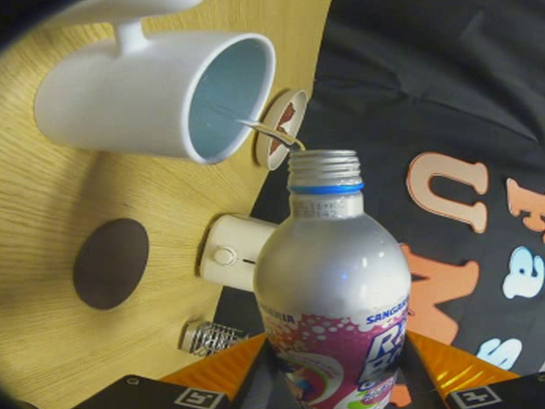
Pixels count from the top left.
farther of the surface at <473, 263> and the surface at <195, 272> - the surface at <473, 263>
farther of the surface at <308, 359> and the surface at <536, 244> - the surface at <536, 244>
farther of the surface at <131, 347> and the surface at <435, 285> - the surface at <435, 285>
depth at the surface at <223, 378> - 0.09 m
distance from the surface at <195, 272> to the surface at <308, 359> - 0.35 m
